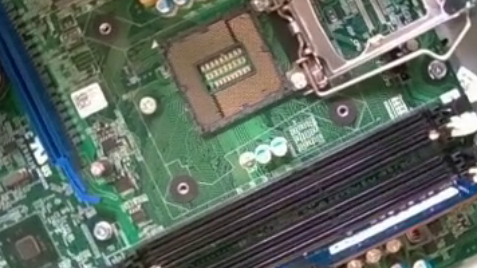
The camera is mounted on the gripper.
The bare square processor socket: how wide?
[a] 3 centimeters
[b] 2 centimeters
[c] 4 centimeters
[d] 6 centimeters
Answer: c
